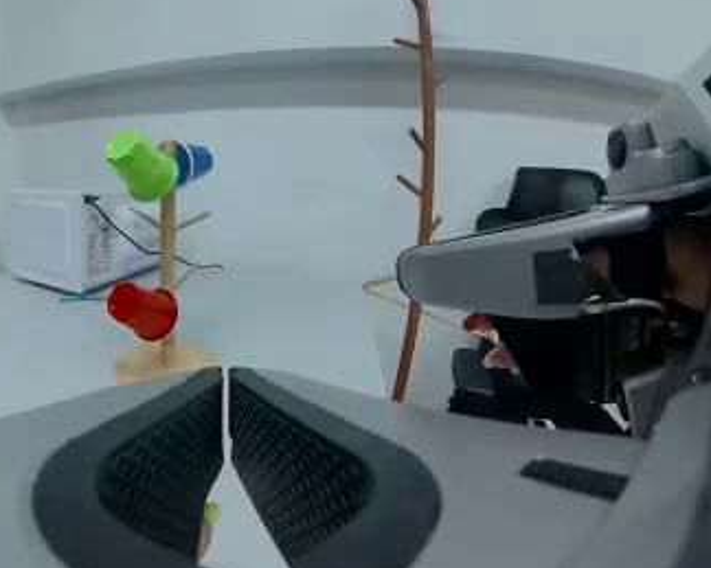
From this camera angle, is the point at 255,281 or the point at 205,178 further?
the point at 205,178

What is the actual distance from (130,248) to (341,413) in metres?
0.86

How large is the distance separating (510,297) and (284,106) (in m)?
1.12

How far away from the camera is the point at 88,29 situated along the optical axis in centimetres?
75.5

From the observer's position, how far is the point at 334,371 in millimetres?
538

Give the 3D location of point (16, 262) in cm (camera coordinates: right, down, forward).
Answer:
(-82.9, -0.6, 54.7)

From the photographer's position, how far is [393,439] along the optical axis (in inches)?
3.24

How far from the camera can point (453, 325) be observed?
3.943 ft

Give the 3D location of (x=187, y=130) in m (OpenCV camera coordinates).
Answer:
(-0.597, -0.568, 1.026)

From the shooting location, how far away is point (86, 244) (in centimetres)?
56.2

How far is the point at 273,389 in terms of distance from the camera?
0.10m

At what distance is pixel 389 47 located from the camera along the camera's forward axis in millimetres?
884

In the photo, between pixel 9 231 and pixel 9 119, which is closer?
pixel 9 231

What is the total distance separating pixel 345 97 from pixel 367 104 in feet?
0.26

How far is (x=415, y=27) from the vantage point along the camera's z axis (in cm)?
86.7

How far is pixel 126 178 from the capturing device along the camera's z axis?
29.3cm

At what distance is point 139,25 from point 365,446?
4.604 feet

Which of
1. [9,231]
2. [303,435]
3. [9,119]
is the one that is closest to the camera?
[303,435]

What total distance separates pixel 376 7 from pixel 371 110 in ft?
1.09

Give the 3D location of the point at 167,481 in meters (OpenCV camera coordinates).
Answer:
(-0.045, 0.057, 0.078)

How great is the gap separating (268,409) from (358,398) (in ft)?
0.09

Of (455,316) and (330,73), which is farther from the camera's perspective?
(455,316)

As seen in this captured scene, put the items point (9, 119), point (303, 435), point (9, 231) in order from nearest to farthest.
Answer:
point (303, 435), point (9, 231), point (9, 119)
